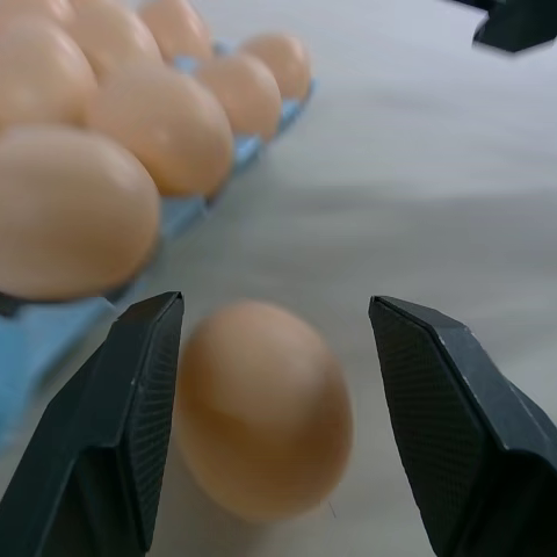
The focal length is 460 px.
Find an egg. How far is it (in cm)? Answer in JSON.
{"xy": [263, 406], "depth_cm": 8.7}
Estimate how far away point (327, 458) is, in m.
0.09
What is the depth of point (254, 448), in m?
0.09
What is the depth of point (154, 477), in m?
0.08
